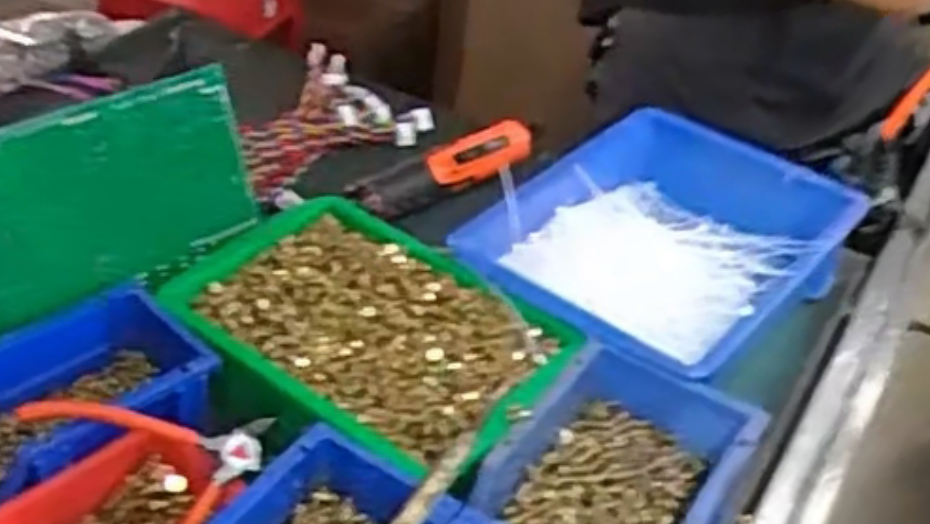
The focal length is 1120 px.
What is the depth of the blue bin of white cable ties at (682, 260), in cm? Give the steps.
Edges: (449, 241), (866, 199)
Physical size: about 31.8 cm
Size in pixels = sqrt((866 - 449)^2 + (241 - 199)^2) = 419 px
Distance from the camera = focal length * physical size / size in pixels = 1120 * 31.8 / 419 = 85.0 cm
